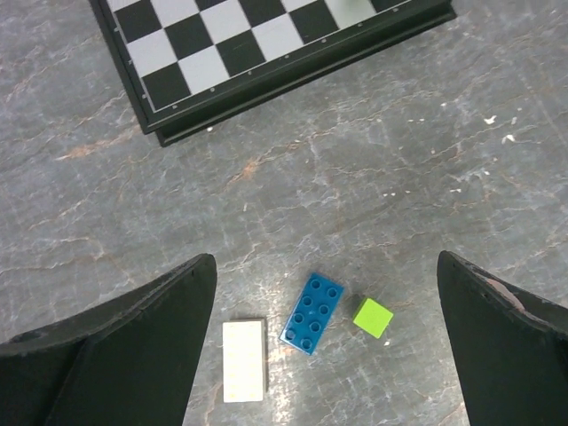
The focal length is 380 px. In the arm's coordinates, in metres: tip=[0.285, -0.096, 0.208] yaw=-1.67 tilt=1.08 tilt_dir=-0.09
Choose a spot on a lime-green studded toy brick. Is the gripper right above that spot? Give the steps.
Lime-green studded toy brick: at (372, 319)
Where the gripper would land: (332, 277)
Offset right in the picture ≈ 0.033 m
Offset up in the picture ≈ -0.035 m
Picture right, in the arm's axes = (cos(yaw), sin(yaw)) = (cos(-1.67), sin(-1.67)) = (-0.099, -0.995)
Picture up, in the arm's axes = (-sin(yaw), cos(yaw)) = (0.995, -0.099)
Move = offset right * picture right + offset up * picture up = 0.033 * (-0.099, -0.995) + (-0.035) * (0.995, -0.099) = (-0.038, -0.029) m
New position = tip + move = (0.285, -0.096) + (-0.038, -0.029) = (0.247, -0.125) m
Distance to move = sqrt((-0.038)^2 + (-0.029)^2) = 0.048 m
Lined up (within 0.02 m)? 0.048 >= 0.02, so no
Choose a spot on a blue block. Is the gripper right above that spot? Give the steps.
Blue block: at (322, 292)
Where the gripper would land: (332, 277)
Offset right in the picture ≈ -0.009 m
Offset up in the picture ≈ -0.013 m
Picture right, in the arm's axes = (cos(yaw), sin(yaw)) = (cos(-1.67), sin(-1.67)) = (-0.099, -0.995)
Picture up, in the arm's axes = (-sin(yaw), cos(yaw)) = (0.995, -0.099)
Move = offset right * picture right + offset up * picture up = -0.009 * (-0.099, -0.995) + (-0.013) * (0.995, -0.099) = (-0.012, 0.010) m
New position = tip + move = (0.285, -0.096) + (-0.012, 0.010) = (0.273, -0.086) m
Distance to move = sqrt((-0.012)^2 + 0.010^2) = 0.016 m
Lined up (within 0.02 m)? 0.016 < 0.02, so yes
